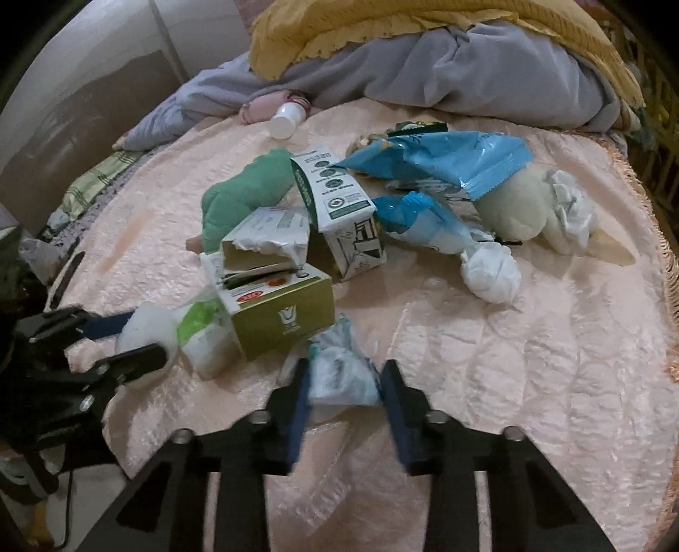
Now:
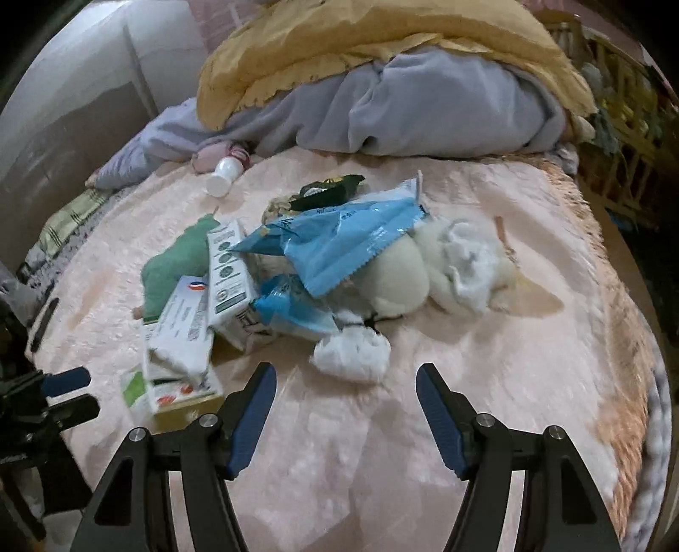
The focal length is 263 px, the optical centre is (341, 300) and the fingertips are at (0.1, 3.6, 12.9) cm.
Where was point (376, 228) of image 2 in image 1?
[508, 153]
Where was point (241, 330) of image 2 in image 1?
[350, 246]
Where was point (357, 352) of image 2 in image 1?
[501, 265]
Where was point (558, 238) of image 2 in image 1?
[625, 204]
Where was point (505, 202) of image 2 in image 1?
[579, 167]
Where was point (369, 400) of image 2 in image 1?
[501, 321]
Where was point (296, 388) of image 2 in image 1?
[419, 310]
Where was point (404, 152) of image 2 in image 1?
[482, 111]
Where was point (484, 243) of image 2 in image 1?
[580, 192]
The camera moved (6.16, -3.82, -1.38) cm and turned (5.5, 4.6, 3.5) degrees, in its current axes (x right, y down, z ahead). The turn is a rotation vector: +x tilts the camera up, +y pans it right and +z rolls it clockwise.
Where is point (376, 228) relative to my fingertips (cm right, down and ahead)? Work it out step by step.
In image 1: (508, 153)
Lens distortion: too large to triangulate
Depth ≈ 13.8 cm
Right of the camera = (x − centre x) × depth ÷ focal length = (376 − 341) × 13.8 ÷ 263 = 1.8 cm
Down from the camera = (y − centre y) × depth ÷ focal length = (228 − 300) × 13.8 ÷ 263 = -3.8 cm
Offset = (right, down, depth) − fingertips = (1.8, -3.8, 13.8) − (0.1, 3.6, 12.9) = (1.7, -7.4, 0.9) cm
Between the fingers? no
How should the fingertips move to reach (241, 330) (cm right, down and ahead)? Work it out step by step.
In image 1: (350, 246)
Lens distortion: too large to triangulate
Depth ≈ 17.2 cm
Right of the camera ≈ -7.0 cm
Down from the camera ≈ 2.1 cm
Offset = (right, down, depth) − fingertips = (-7.0, 2.1, 17.2) − (0.1, 3.6, 12.9) = (-7.1, -1.5, 4.3) cm
Between the fingers? no
